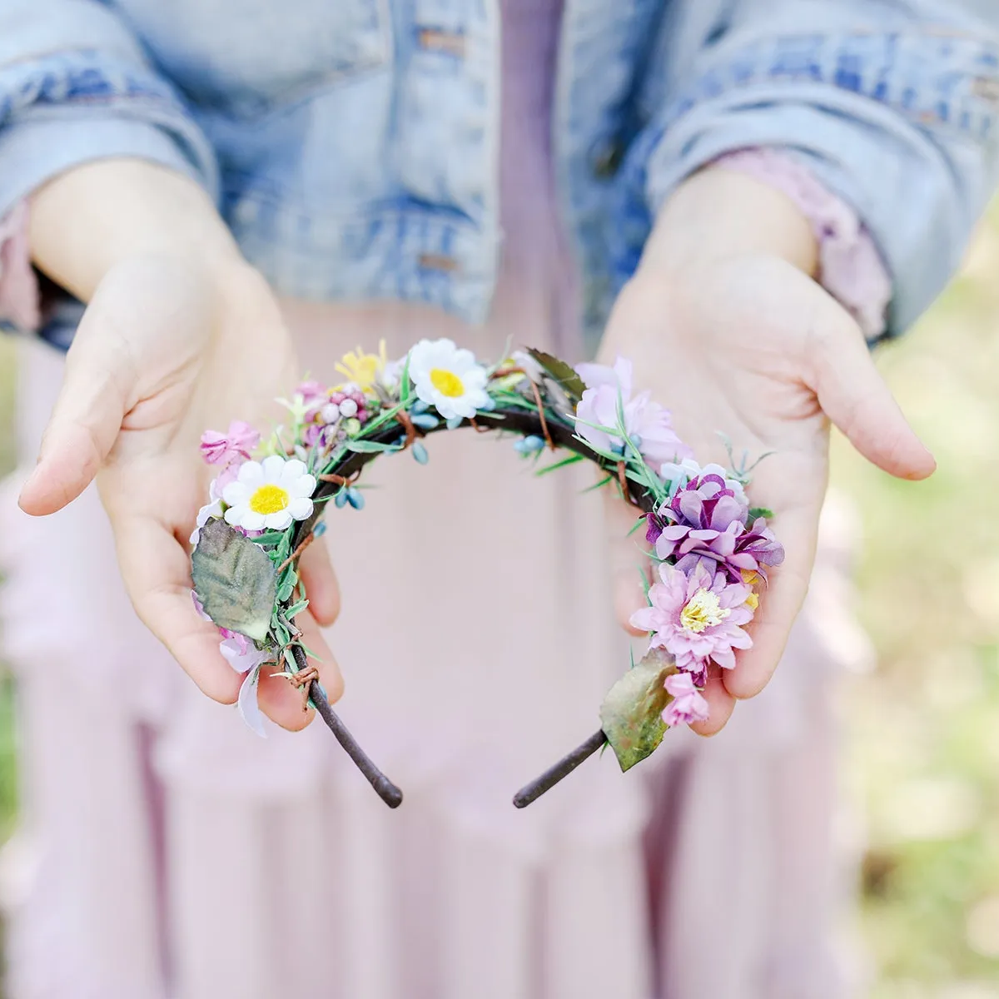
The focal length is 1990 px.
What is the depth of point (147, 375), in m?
0.555
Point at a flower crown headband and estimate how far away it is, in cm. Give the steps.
Position in the image: (541, 421)
Edges: (213, 493), (779, 556)
Size in the image = √((779 - 213)² + (556 - 493)²) = 569 px
Actual size ≈ 15.9 cm
Distance = focal length × actual size / size in the image = 1990 × 15.9 / 569 = 55.6 cm
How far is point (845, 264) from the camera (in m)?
0.612
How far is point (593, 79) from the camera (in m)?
0.623
